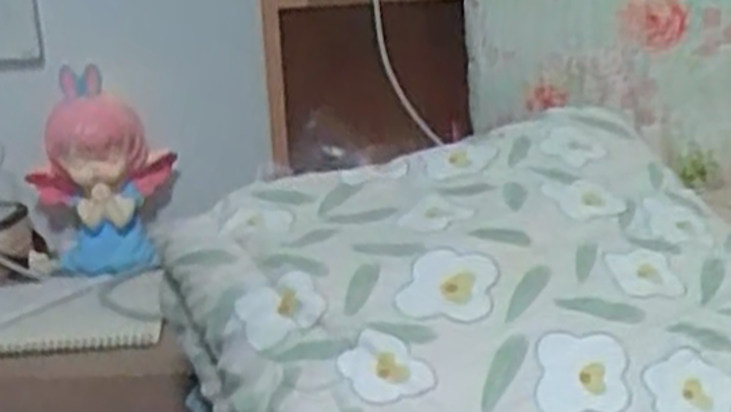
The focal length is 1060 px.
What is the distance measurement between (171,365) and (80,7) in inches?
17.83

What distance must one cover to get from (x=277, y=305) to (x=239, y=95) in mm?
471

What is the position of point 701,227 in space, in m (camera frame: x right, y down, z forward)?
(0.256, 0.016, 0.825)

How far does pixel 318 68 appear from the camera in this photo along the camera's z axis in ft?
3.490

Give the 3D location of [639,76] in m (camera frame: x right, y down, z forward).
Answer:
(0.258, -0.122, 1.022)

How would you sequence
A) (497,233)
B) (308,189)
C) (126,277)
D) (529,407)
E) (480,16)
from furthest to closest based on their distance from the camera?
(126,277) → (480,16) → (308,189) → (497,233) → (529,407)

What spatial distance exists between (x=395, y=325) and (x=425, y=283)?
0.045 meters

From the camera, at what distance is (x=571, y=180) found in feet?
2.811

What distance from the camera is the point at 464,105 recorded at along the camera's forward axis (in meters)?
1.039

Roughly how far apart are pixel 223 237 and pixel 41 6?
54.3 centimetres

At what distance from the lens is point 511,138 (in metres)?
0.903

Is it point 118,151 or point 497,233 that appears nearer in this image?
point 497,233

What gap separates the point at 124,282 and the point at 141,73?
0.244 meters

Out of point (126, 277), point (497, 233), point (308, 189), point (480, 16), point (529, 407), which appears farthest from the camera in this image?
point (126, 277)

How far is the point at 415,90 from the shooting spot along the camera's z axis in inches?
40.93

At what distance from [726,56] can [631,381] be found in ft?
1.548

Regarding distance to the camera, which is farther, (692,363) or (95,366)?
(95,366)

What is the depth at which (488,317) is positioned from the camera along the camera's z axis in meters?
0.700

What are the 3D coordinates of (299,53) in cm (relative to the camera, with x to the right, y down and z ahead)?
(-6.7, -15.4, 107.1)

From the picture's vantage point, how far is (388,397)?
2.126ft

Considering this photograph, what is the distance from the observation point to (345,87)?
3.471ft

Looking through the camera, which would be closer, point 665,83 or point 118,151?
point 665,83

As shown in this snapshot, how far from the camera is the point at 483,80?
1049 millimetres
